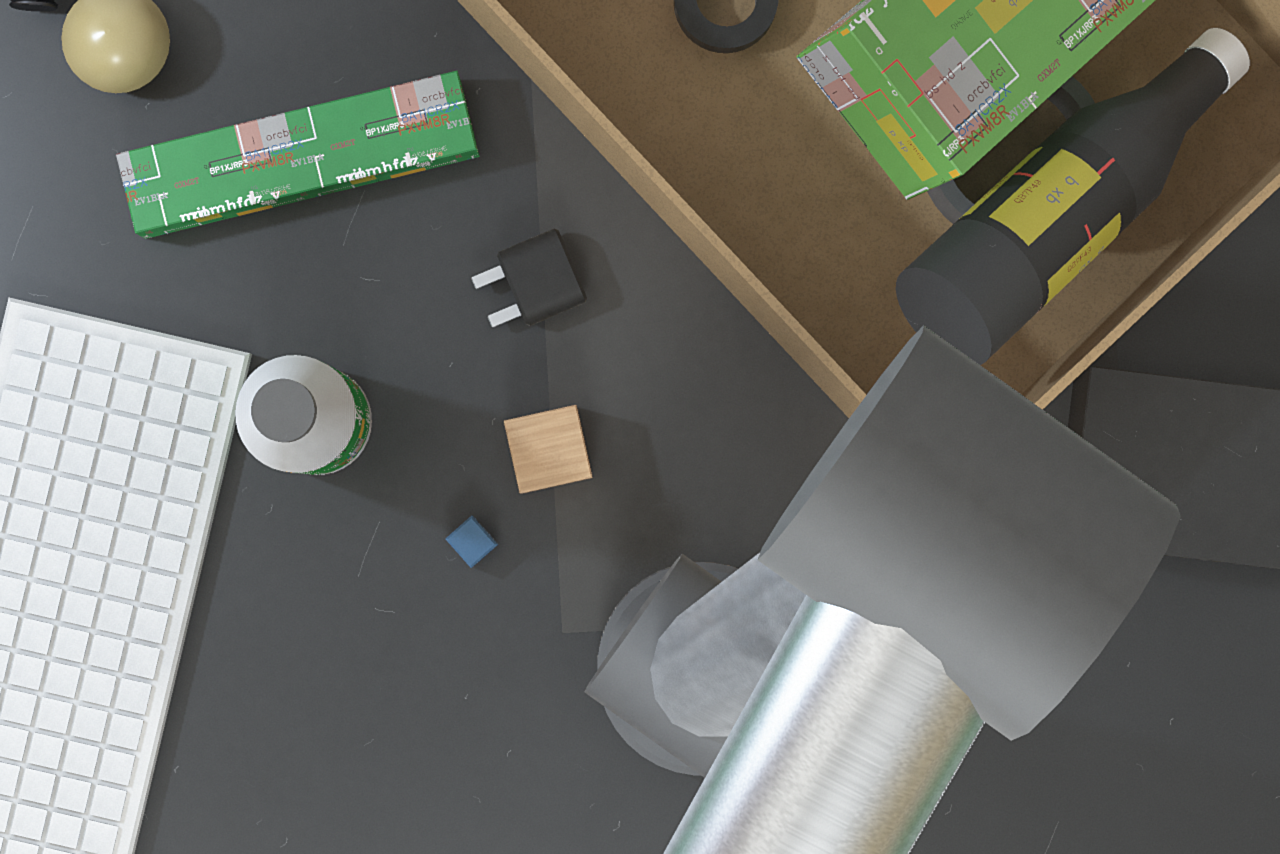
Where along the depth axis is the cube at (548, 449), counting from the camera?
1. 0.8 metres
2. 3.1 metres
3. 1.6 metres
3.
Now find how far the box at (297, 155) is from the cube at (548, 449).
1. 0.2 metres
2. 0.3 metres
1.
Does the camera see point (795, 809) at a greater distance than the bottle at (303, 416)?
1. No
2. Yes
1.
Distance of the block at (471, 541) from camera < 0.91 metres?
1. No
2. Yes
1.
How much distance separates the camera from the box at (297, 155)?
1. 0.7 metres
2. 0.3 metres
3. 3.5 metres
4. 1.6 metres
4.
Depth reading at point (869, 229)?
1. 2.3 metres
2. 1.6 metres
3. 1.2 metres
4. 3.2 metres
2.
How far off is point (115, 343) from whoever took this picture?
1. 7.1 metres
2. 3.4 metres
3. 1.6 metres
3.
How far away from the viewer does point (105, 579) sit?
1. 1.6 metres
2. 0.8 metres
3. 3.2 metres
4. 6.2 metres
1.
